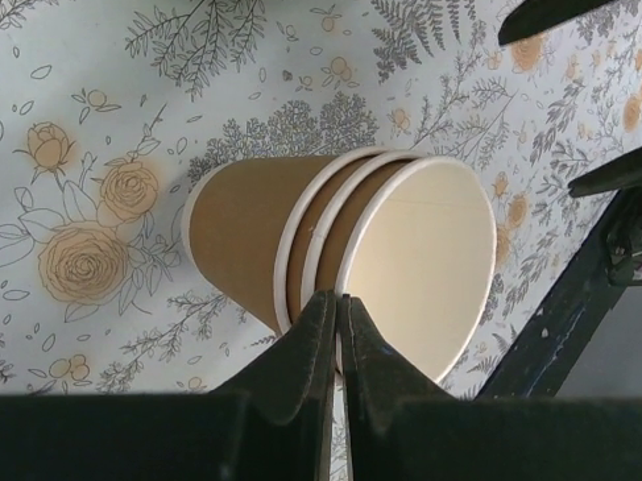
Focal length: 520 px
shallower of point [218, 403] and point [585, 251] ... point [218, 403]
camera depth of point [578, 30] (millimetres) ... 454
point [148, 157]/point [299, 171] farther from lens ... point [148, 157]
point [175, 295] z distance from camera (millimetres) ... 278
